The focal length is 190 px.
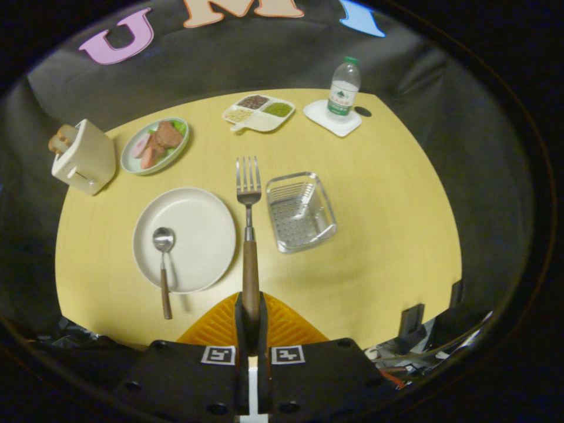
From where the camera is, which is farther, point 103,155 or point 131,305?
point 103,155

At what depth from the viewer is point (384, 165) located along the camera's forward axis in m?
0.399

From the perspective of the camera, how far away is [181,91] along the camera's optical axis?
0.494 meters

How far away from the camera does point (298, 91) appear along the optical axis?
51.5 cm

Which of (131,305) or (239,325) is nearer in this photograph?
(239,325)

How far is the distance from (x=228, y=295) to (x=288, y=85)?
0.760 meters

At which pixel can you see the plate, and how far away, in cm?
[202, 235], 31.5 cm

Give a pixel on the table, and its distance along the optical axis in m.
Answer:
[378, 264], 0.306 m

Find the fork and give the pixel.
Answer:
(248, 235)

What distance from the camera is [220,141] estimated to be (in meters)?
0.417

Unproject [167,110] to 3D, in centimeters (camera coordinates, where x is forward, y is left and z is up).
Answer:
(49.9, 38.0, 41.9)

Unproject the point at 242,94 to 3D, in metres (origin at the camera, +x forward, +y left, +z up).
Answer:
(0.515, 0.111, 0.444)

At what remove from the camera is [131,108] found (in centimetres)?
47.3

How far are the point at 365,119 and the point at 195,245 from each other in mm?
575

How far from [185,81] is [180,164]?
41.8cm

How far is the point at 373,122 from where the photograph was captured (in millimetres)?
464

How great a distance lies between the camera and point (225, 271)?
0.275 metres

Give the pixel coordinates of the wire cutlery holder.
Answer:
(300, 211)

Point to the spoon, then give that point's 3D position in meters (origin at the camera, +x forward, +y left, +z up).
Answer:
[163, 258], at (0.277, 0.201, -0.093)

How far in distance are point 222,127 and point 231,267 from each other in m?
0.390

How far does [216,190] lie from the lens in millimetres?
360
